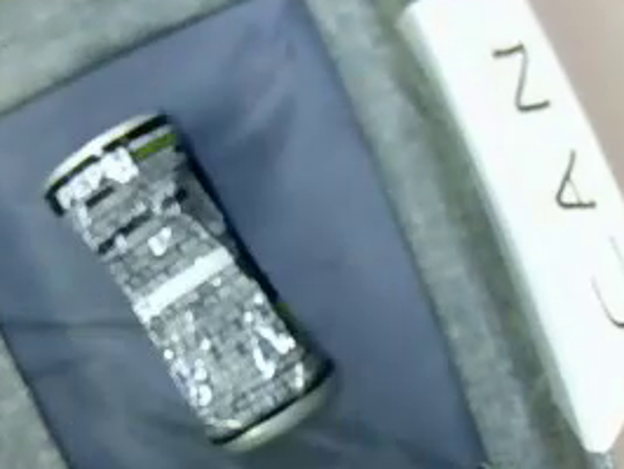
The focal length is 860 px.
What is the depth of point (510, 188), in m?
0.208
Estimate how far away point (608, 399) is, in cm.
21.7
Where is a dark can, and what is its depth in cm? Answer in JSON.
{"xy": [132, 191], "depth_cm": 27.4}
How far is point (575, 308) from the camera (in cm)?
21.6
